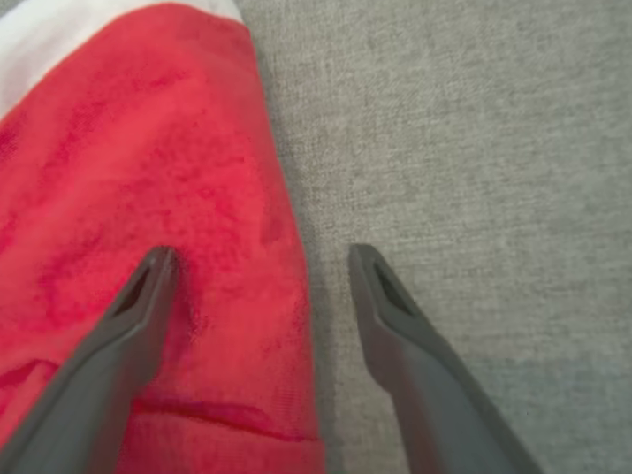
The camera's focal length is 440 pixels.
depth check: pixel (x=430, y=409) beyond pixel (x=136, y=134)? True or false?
false
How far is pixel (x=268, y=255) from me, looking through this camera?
Depth: 9.9 cm.
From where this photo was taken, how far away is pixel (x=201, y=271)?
10.5 cm from the camera.
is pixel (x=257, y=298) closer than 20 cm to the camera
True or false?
true
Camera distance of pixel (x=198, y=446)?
9.3 cm or so.
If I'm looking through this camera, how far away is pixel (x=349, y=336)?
The depth is 10.8 cm.
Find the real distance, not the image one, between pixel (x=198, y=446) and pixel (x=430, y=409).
~5.2 cm
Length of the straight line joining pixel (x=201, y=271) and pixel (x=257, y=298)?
Approximately 1.7 cm.
